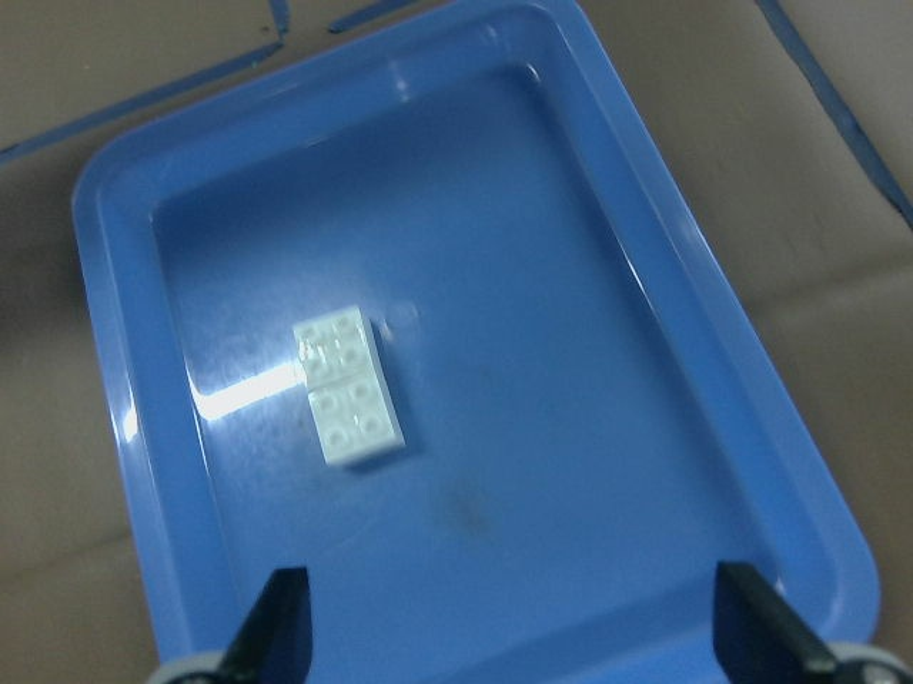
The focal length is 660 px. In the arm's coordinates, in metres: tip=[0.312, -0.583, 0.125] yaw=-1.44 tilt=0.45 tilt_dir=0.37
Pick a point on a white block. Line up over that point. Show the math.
White block: at (350, 402)
Spot straight below the gripper: (526, 574)
Error right in the image: about -0.072 m
Error up in the image: about 0.072 m
Image right, in the arm's axes = (cos(yaw), sin(yaw)) = (cos(-1.44), sin(-1.44)) = (0.130, -0.991)
Image up, in the arm's axes = (-sin(yaw), cos(yaw)) = (0.991, 0.130)
Move = error right * image right + error up * image up = -0.072 * (0.130, -0.991) + 0.072 * (0.991, 0.130) = (0.062, 0.081) m
Target = tip + move = (0.312, -0.583) + (0.062, 0.081) = (0.374, -0.502) m
Length of the move = sqrt(0.062^2 + 0.081^2) = 0.102 m
Lined up already (within 0.02 m)? 0.102 >= 0.02, so no
